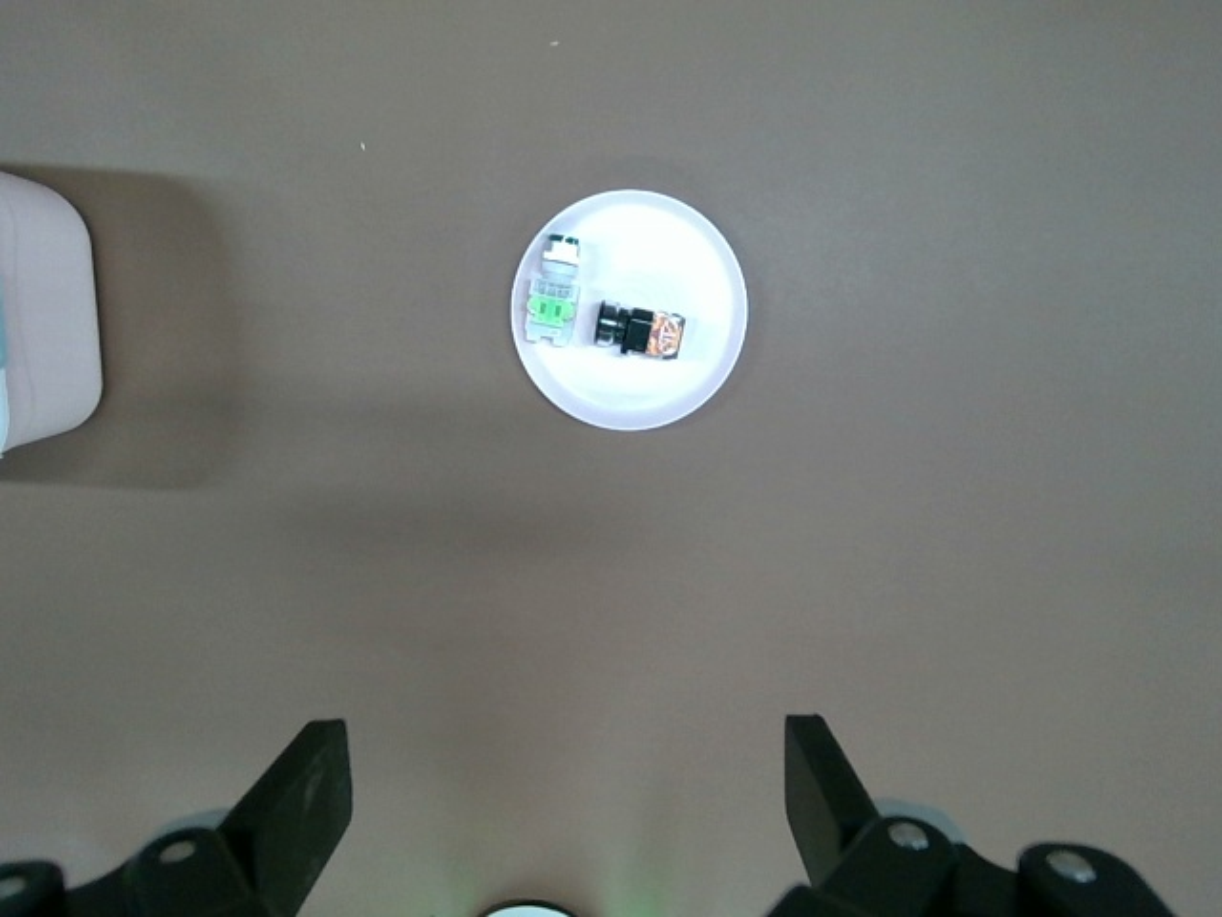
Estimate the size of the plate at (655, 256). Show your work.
Physical span ≈ 18.5 cm
Edges: (545, 394), (713, 225)
Span in pixels = √((713 - 545)² + (394 - 225)²) = 238 px
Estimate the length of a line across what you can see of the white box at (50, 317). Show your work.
Physical span ≈ 18.3 cm
Edges: (50, 190), (50, 434)
Span in pixels = 434 - 190 = 244 px
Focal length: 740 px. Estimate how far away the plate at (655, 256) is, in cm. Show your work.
Distance = focal length · physical span / span in pixels = 740 · 18.5 / 238 = 57.5 cm
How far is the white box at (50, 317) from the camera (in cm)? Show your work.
Distance = focal length · physical span / span in pixels = 740 · 18.3 / 244 = 55.5 cm
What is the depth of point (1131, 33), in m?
0.542
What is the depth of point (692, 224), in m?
0.567
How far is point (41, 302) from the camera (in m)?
0.516
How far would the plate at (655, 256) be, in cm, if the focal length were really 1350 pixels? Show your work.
Distance = focal length · physical span / span in pixels = 1350 · 18.5 / 238 = 104.9 cm
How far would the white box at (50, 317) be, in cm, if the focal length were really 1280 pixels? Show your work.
Distance = focal length · physical span / span in pixels = 1280 · 18.3 / 244 = 96.0 cm
